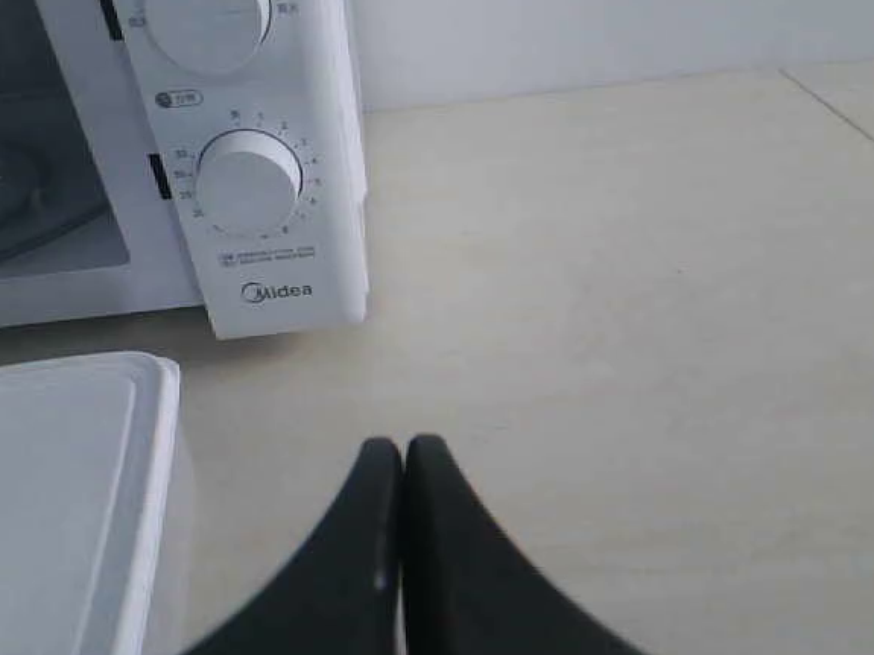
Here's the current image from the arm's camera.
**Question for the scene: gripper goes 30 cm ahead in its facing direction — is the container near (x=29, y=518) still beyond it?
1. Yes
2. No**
2

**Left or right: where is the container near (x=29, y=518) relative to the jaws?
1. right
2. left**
2

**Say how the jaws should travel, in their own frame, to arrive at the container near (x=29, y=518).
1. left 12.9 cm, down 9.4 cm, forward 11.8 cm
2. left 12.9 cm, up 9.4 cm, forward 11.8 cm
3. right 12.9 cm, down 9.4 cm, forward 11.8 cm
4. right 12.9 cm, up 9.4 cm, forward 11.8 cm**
1

